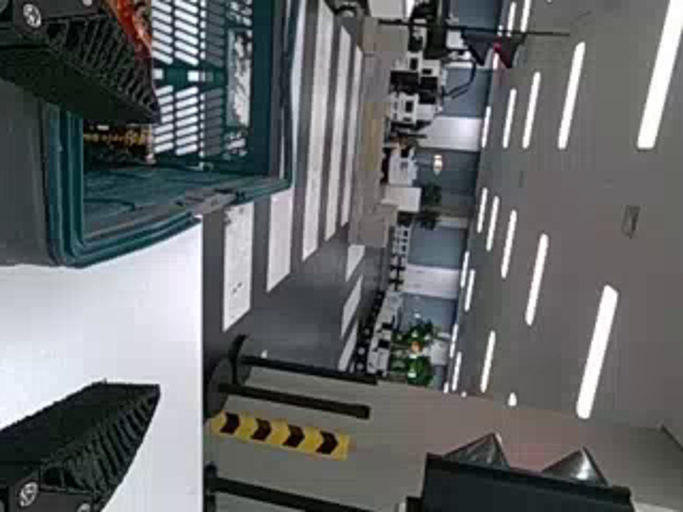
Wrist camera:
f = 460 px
i need the depth for the spot at pixel <366, 444>
[1] 540 cm
[2] 1150 cm
[3] 253 cm
[4] 2449 cm
3
i need the depth for the crate seen at <167, 210>
[1] 43 cm
[2] 26 cm
2
i need the depth for the spot at pixel <398, 252>
[1] 1305 cm
[2] 616 cm
1
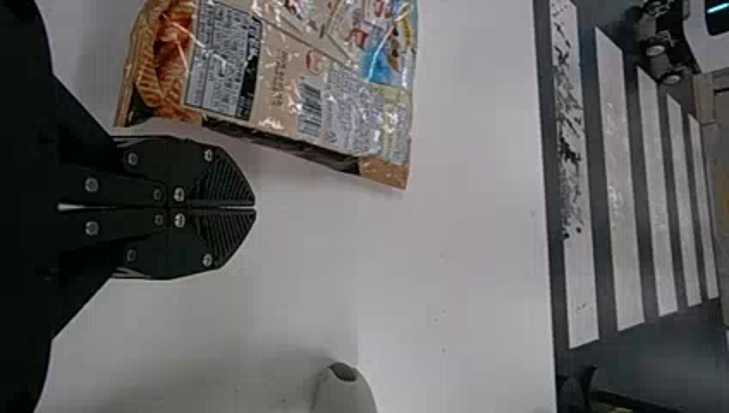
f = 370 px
i need the depth for the bag seen at <301, 85>
[1] 24 cm
[2] 13 cm
1
i need the depth for the spot at pixel <551, 224>
[1] 207 cm
[2] 374 cm
[3] 677 cm
1
i need the depth for the spot at pixel <384, 159>
[1] 29 cm
[2] 14 cm
[3] 62 cm
1
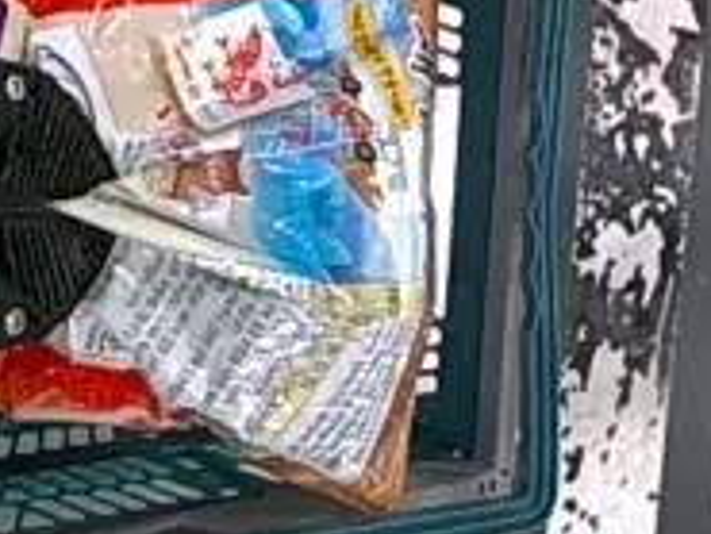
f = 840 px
i need the depth for the spot at pixel <662, 532>
[1] 201 cm
[2] 299 cm
1
i need the depth for the spot at pixel <705, 436>
[1] 99 cm
[2] 916 cm
[3] 436 cm
[4] 207 cm
4
i need the depth for the spot at pixel <609, 282>
[1] 92 cm
[2] 177 cm
2
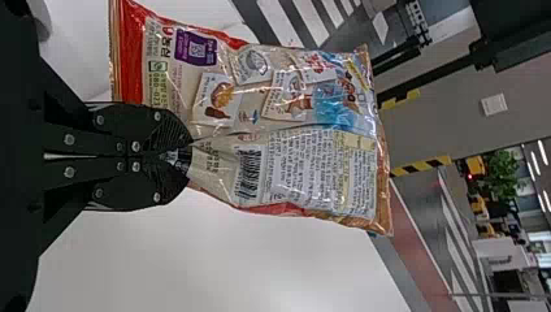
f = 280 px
i need the depth for the spot at pixel <424, 18>
[1] 1910 cm
[2] 671 cm
[3] 1132 cm
3
i need the depth for the spot at pixel <538, 281>
[1] 722 cm
[2] 188 cm
[3] 368 cm
[4] 1416 cm
1
i need the depth for the spot at pixel <536, 259>
[1] 779 cm
[2] 2375 cm
[3] 1360 cm
1
